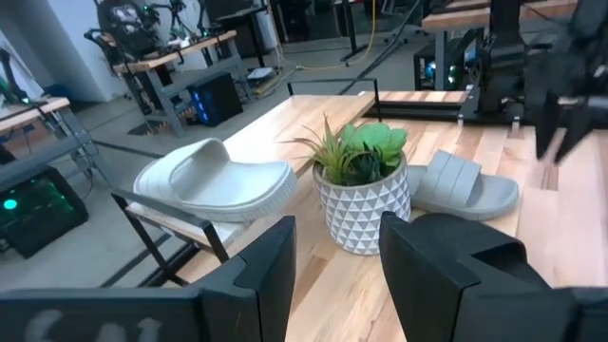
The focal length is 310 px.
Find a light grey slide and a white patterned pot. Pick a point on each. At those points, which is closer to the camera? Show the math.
Light grey slide: pixel (457, 191), depth ≈ 46.0 cm
White patterned pot: pixel (355, 204), depth ≈ 40.2 cm
Compare the depths: 40.2 < 46.0
Closer to the camera: white patterned pot
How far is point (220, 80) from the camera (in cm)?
350.8
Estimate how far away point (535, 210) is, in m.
0.45
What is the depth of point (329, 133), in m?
0.41
